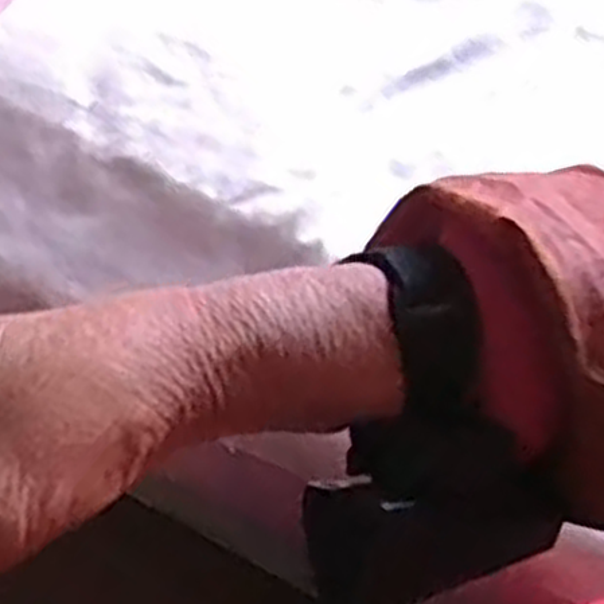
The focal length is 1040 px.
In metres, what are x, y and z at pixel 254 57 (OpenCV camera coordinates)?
(-0.038, -0.198, 0.825)

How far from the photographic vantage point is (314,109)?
31.44 inches

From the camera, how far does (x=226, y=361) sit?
0.852 feet

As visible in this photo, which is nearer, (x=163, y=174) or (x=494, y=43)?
(x=163, y=174)

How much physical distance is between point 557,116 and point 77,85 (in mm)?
383

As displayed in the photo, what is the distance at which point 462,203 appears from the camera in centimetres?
28.6

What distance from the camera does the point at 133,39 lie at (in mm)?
824

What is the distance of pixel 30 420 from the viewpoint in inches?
9.25

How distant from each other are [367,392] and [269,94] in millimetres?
557

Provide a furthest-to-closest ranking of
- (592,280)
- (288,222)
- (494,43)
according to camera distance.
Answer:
1. (494,43)
2. (288,222)
3. (592,280)

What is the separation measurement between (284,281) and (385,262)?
0.100ft

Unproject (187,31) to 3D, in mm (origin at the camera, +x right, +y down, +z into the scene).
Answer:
(-94, -221, 832)

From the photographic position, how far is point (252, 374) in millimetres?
264

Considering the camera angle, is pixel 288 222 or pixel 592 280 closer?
pixel 592 280

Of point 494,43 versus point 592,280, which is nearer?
point 592,280

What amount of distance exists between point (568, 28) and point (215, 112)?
32.0cm

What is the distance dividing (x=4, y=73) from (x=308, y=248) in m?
0.283

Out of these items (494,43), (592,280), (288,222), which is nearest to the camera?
(592,280)

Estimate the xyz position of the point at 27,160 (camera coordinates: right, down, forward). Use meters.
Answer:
(-0.203, -0.105, 0.765)

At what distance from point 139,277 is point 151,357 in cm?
49.2

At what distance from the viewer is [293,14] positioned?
86.0cm

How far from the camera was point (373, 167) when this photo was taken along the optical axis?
77.5cm

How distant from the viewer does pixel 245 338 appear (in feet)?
0.861
